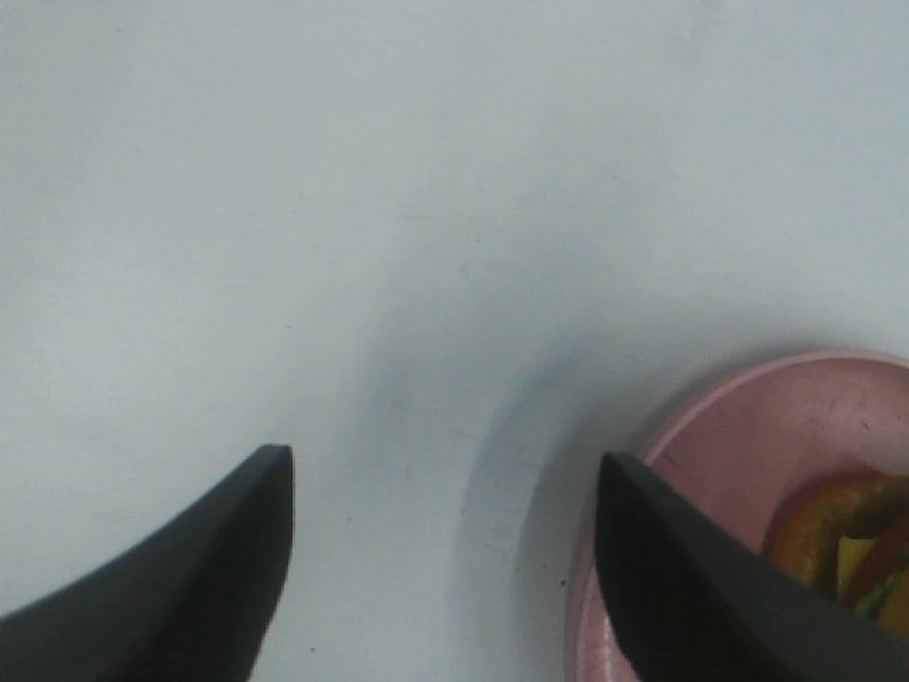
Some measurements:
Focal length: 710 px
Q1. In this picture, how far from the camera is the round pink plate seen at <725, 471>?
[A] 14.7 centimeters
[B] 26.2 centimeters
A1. B

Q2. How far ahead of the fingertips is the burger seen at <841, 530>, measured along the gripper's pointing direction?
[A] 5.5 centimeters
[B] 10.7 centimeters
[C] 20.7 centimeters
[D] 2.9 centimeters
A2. B

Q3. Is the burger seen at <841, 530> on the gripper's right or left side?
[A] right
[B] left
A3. A

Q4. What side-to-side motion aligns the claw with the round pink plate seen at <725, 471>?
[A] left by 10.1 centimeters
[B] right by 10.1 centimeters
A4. B

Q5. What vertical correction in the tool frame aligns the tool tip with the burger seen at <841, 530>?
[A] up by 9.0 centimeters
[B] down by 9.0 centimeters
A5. B

